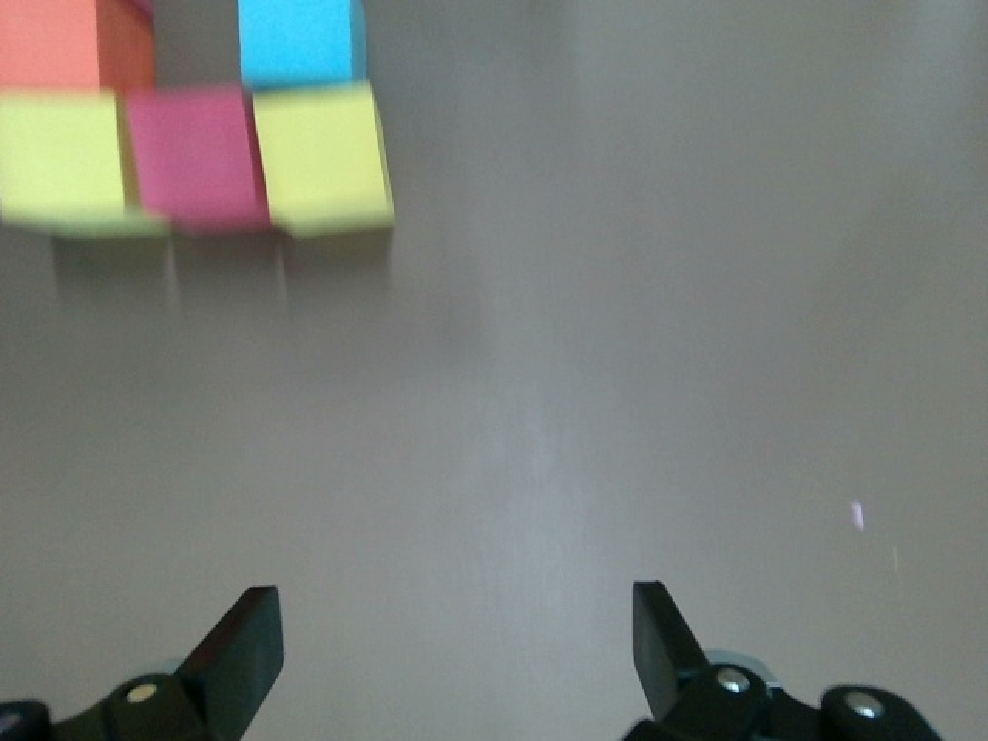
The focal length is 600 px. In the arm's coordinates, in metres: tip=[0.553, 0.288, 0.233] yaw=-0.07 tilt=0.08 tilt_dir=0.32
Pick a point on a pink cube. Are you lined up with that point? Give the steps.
Pink cube: at (196, 153)
Spot straight below the gripper: (451, 433)
Error right in the picture ≈ -0.134 m
Error up in the picture ≈ 0.166 m
Picture right, in the arm's axes = (cos(yaw), sin(yaw)) = (cos(-0.07), sin(-0.07)) = (0.998, -0.070)
Picture up, in the arm's axes = (-sin(yaw), cos(yaw)) = (0.070, 0.998)
Move = error right · picture right + error up · picture up = -0.134 · (0.998, -0.070) + 0.166 · (0.070, 0.998) = (-0.122, 0.175) m
New position = tip + move = (0.553, 0.288) + (-0.122, 0.175) = (0.431, 0.463) m
Length of the move = √((-0.122)² + 0.175²) = 0.213 m
Lined up (within 0.02 m)? 0.213 ≥ 0.02, so no
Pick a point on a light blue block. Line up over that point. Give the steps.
Light blue block: at (297, 42)
Spot straight below the gripper: (451, 433)
Error right in the picture ≈ -0.077 m
Error up in the picture ≈ 0.220 m
Picture right, in the arm's axes = (cos(yaw), sin(yaw)) = (cos(-0.07), sin(-0.07)) = (0.998, -0.070)
Picture up, in the arm's axes = (-sin(yaw), cos(yaw)) = (0.070, 0.998)
Move = error right · picture right + error up · picture up = -0.077 · (0.998, -0.070) + 0.220 · (0.070, 0.998) = (-0.061, 0.225) m
New position = tip + move = (0.553, 0.288) + (-0.061, 0.225) = (0.492, 0.513) m
Length of the move = √((-0.061)² + 0.225²) = 0.233 m
Already lined up (within 0.02 m)? 0.233 ≥ 0.02, so no
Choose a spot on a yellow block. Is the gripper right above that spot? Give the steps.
Yellow block: at (320, 138)
Spot straight below the gripper: (451, 433)
Error right in the picture ≈ -0.067 m
Error up in the picture ≈ 0.173 m
Picture right, in the arm's axes = (cos(yaw), sin(yaw)) = (cos(-0.07), sin(-0.07)) = (0.998, -0.070)
Picture up, in the arm's axes = (-sin(yaw), cos(yaw)) = (0.070, 0.998)
Move = error right · picture right + error up · picture up = -0.067 · (0.998, -0.070) + 0.173 · (0.070, 0.998) = (-0.055, 0.177) m
New position = tip + move = (0.553, 0.288) + (-0.055, 0.177) = (0.498, 0.465) m
Length of the move = √((-0.055)² + 0.177²) = 0.185 m
Lined up (within 0.02 m)? 0.185 ≥ 0.02, so no
